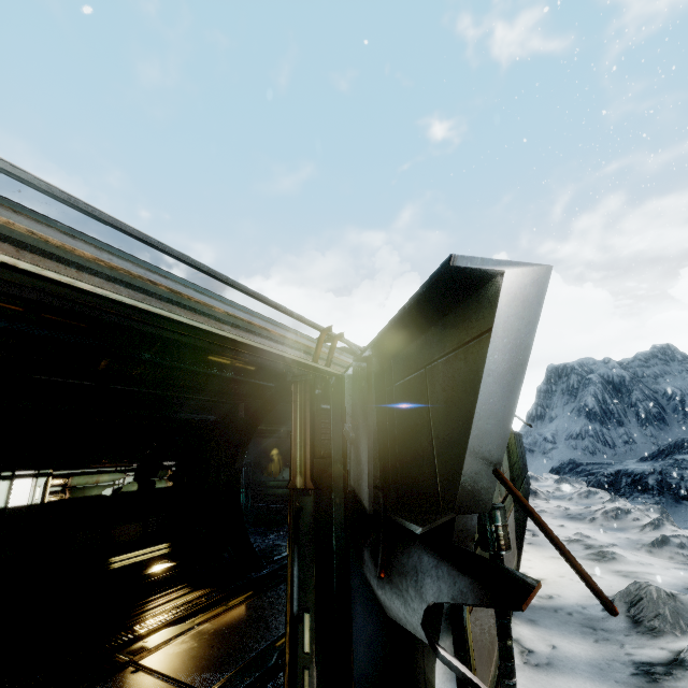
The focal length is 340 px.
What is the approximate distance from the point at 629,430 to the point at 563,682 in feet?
107

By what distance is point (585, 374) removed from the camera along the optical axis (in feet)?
112

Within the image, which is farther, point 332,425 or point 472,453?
point 332,425

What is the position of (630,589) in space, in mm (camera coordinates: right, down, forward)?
(4161, 3568, 4996)

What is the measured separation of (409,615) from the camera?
1144 mm

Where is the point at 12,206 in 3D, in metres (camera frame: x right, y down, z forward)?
(-1.14, -0.47, 1.18)

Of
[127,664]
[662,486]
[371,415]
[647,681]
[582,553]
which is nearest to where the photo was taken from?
[371,415]

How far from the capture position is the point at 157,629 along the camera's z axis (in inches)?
219

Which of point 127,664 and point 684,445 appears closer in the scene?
point 127,664

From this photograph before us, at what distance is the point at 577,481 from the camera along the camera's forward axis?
1923 cm

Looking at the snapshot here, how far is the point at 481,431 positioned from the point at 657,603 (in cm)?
613

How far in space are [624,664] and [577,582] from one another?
271cm

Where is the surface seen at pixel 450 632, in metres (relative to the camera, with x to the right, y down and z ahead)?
(0.38, 1.03, 1.23)

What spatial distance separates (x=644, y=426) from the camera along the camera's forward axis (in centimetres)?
2805

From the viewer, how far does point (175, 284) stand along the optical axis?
164 cm

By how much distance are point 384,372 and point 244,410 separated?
361 inches

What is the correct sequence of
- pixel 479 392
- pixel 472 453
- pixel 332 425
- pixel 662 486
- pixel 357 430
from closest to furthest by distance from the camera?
pixel 479 392 < pixel 472 453 < pixel 357 430 < pixel 332 425 < pixel 662 486

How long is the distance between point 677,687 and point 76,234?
20.5ft

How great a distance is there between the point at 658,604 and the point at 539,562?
3.12 m

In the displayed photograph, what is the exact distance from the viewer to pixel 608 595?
572 cm

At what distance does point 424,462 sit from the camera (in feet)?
4.29

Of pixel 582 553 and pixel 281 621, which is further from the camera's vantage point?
pixel 582 553

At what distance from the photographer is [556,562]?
24.3ft
